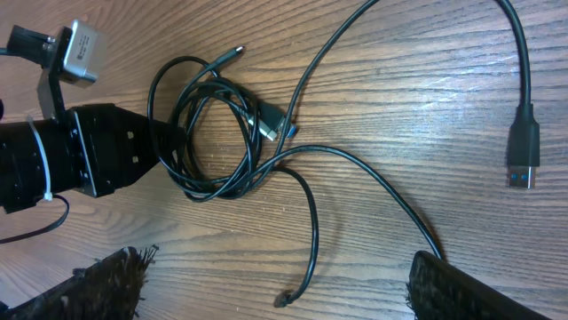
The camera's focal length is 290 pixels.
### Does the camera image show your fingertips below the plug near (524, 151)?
yes

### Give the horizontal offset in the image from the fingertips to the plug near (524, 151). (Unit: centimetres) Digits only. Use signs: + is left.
-14.5

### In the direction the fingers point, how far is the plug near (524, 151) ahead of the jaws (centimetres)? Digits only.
8.7

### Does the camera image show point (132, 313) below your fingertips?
yes

